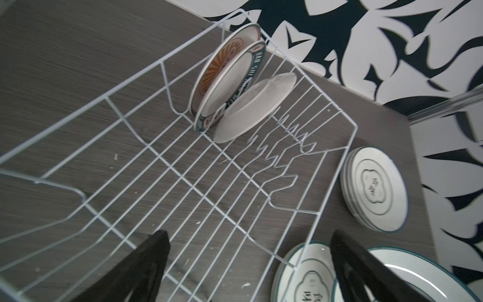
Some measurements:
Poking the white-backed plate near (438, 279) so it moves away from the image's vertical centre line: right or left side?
left
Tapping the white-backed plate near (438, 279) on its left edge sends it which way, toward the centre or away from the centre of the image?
away from the centre
